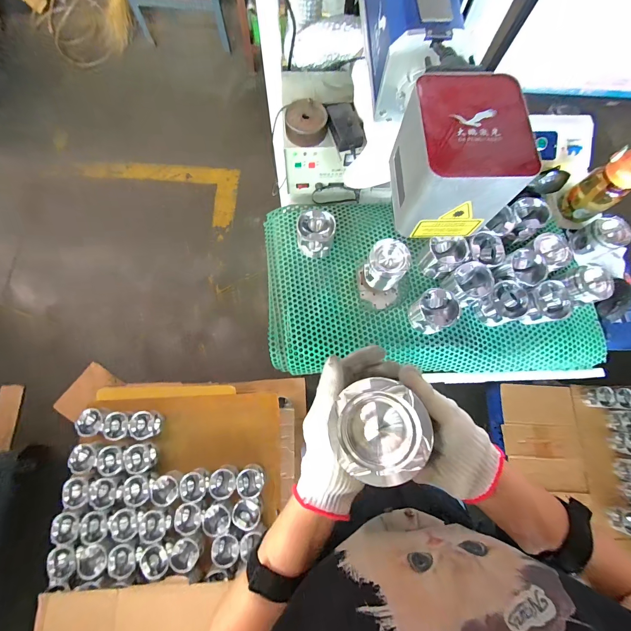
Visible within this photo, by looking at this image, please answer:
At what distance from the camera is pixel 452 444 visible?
0.269 meters

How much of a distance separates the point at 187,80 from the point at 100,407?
6.238ft

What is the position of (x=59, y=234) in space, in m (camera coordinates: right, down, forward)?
(-1.189, -0.377, 1.366)

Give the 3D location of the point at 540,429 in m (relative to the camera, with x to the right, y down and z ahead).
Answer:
(0.850, 0.433, 1.113)

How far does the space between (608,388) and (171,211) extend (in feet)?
6.775

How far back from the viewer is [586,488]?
3.437 feet

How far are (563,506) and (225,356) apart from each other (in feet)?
3.824

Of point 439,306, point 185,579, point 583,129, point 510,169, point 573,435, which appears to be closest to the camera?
point 510,169

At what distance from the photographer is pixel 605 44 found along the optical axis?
77.1 cm

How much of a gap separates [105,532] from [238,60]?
2256 millimetres

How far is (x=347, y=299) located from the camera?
2.063 feet

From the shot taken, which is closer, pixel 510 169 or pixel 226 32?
pixel 510 169

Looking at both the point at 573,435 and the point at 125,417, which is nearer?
the point at 125,417

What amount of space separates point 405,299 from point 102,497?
39.87 inches

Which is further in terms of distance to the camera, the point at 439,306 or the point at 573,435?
the point at 573,435

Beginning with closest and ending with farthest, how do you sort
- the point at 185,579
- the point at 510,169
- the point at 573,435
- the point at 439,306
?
the point at 510,169
the point at 439,306
the point at 185,579
the point at 573,435

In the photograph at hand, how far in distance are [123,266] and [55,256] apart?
28.4cm

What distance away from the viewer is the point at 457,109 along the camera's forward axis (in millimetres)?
274

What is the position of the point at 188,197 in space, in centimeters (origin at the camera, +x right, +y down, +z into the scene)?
(-65.8, -61.3, 152.2)

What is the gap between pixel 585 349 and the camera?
2.077ft

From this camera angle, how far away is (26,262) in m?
1.345

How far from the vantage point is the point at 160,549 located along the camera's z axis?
0.828 metres

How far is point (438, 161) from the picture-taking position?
256 mm
